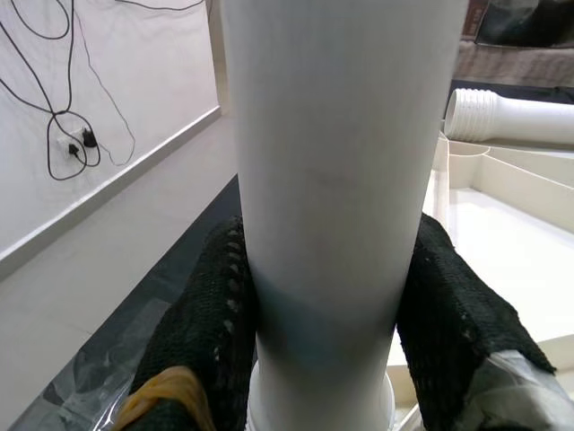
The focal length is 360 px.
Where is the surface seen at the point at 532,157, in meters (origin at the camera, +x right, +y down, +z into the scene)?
(0.228, -0.052, 0.336)

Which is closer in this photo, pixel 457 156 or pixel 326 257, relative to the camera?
pixel 326 257

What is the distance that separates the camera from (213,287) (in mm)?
65

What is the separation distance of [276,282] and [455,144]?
343mm

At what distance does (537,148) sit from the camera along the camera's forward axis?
364 millimetres

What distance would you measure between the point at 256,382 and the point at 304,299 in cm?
4.6

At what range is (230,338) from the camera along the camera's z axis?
6.0 cm

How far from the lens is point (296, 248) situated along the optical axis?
62 mm

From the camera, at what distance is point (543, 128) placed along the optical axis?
0.34 meters

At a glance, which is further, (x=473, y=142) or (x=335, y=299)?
(x=473, y=142)

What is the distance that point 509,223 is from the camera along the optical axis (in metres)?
0.31

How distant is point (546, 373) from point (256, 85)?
6.3 centimetres

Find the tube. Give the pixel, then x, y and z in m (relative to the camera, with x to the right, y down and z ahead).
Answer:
(341, 179), at (0.008, -0.005, 0.056)

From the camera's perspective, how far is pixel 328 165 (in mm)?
55

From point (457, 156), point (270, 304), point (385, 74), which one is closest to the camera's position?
point (385, 74)

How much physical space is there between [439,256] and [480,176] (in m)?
0.32

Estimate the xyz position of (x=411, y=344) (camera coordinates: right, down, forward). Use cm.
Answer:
(2.5, 2.7, 7.4)

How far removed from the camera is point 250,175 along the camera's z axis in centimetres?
6.2
